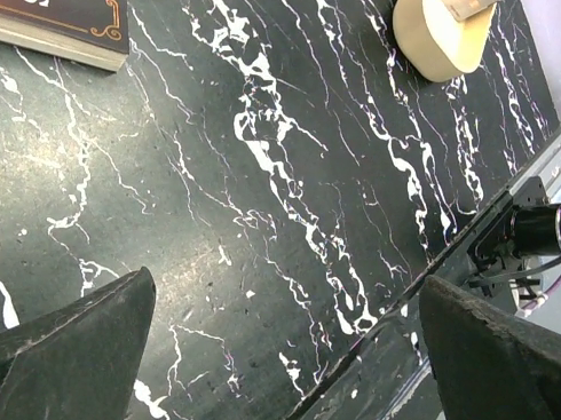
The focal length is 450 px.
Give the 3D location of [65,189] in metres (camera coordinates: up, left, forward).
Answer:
(0.012, 0.124, 0.262)

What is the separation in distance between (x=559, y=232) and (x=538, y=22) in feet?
1.183

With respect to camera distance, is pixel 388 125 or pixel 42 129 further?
pixel 388 125

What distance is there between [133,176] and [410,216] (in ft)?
0.895

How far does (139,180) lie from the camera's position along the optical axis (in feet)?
0.941

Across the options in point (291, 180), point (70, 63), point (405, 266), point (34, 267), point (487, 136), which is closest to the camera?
point (34, 267)

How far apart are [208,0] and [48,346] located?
0.997 feet

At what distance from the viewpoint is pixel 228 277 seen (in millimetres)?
317

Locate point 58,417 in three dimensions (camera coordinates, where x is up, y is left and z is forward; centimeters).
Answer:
(-4.2, 4.5, 9.0)

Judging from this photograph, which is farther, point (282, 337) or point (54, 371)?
point (282, 337)

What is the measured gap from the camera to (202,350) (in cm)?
29.9

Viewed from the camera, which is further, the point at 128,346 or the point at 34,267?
the point at 34,267

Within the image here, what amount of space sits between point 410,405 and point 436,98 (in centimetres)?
31.8

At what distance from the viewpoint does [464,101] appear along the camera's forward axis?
1.708 feet

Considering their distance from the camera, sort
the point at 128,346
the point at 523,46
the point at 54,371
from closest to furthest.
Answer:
the point at 54,371, the point at 128,346, the point at 523,46

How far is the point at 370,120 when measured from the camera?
0.421 metres

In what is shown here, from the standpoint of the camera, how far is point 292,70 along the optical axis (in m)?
0.372

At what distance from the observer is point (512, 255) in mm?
525

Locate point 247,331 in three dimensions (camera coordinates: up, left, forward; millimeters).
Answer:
(-87, 23, 321)

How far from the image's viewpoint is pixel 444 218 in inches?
18.71

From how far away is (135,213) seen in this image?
284mm

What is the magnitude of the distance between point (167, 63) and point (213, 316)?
175 millimetres

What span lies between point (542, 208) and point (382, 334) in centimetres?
25.8
